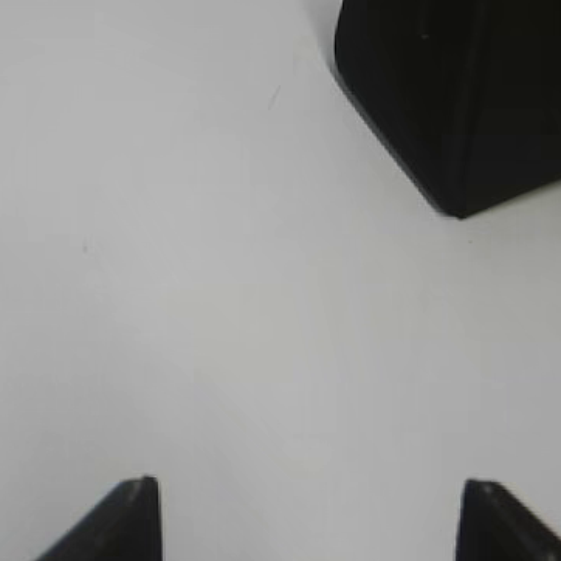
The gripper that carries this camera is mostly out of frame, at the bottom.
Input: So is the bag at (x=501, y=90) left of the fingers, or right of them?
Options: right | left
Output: right
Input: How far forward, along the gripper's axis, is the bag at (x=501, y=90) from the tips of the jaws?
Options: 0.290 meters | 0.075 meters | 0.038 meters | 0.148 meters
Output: 0.290 meters
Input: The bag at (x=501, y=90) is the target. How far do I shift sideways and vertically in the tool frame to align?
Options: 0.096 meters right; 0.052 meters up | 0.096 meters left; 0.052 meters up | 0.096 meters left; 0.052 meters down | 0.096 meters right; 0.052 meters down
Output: 0.096 meters right; 0.052 meters up
